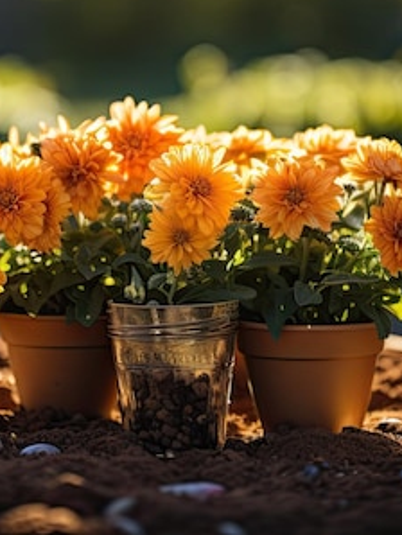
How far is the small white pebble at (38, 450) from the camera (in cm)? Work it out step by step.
Endpoints: (20, 453), (59, 448)
Actual span ~ 6.4 cm
Apparent span = sqrt((59 - 20)**2 + (453 - 448)**2) = 39 px
Focal length ~ 1370 px
Depth = focal length * actual span / apparent span = 1370 * 6.4 / 39 = 224.8 cm
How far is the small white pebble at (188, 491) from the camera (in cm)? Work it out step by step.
Endpoints: (159, 490), (225, 490)
Actual span ~ 9.1 cm
Apparent span = 225 - 159 = 66 px
Depth = focal length * actual span / apparent span = 1370 * 9.1 / 66 = 188.9 cm
